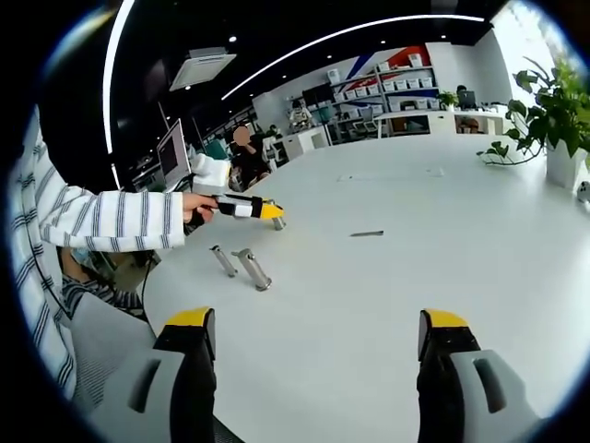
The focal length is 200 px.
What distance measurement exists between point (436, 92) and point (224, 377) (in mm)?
5497

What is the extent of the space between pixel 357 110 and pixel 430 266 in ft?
17.919

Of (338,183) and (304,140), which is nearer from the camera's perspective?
(338,183)

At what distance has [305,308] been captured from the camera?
0.219 metres

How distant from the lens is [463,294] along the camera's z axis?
152 millimetres

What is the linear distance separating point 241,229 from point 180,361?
1.384ft

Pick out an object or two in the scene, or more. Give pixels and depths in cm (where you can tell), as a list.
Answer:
- loose cotter pin (368,233): 30.2 cm
- striped sleeve (112,222)

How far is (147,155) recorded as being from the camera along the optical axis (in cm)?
364.8

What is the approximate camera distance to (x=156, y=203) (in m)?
0.253

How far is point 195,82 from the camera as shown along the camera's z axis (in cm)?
239.9

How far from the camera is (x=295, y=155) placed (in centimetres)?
352.4

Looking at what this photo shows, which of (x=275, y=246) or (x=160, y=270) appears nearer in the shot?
(x=275, y=246)

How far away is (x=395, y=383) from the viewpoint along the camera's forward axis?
0.112m

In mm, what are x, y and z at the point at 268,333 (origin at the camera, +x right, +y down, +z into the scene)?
(-46, 126, 201)

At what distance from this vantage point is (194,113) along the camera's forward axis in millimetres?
1572

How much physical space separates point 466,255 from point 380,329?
0.495 feet

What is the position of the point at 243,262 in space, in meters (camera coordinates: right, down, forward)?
(-0.085, 0.048, 0.245)

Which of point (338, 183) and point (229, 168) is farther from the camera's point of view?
point (338, 183)
